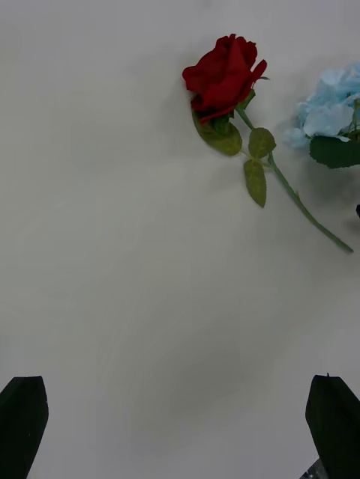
With x set to the hydrangea's center column, would img[:, x:] contain the red flower at (226, 75)'s center?
Answer: No.
Which side of the dark green leaf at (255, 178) is the midpoint between the dark green leaf and the hydrangea, left or right?
Answer: Right.
If every pixel's y were replaced by height minus y, which side would the dark green leaf land on, left or right?
Answer: Right.
